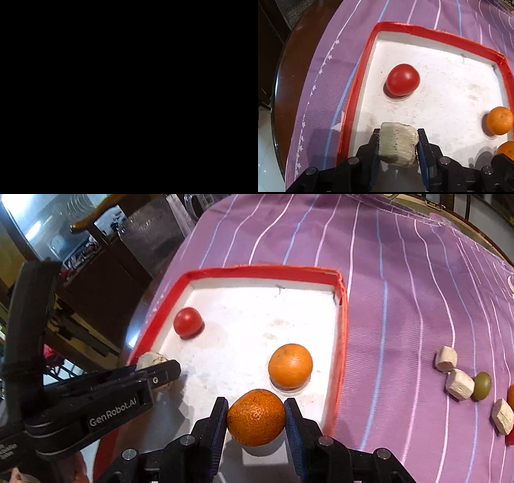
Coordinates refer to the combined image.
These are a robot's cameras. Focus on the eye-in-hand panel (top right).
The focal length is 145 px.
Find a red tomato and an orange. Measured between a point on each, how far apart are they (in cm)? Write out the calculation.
Red tomato: pixel (403, 82), depth ≈ 13.5 cm
Orange: pixel (500, 120), depth ≈ 13.0 cm
Offset in the image plane ≈ 11.5 cm
Depth offset = 13.5 − 13.0 = 0.5 cm
Straight-line distance = √(offset in the image plane² + depth offset²) = √(11.5² + 0.5²) = 11.5 cm
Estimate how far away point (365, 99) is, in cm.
14.8
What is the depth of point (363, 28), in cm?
17.8
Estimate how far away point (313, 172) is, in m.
0.064
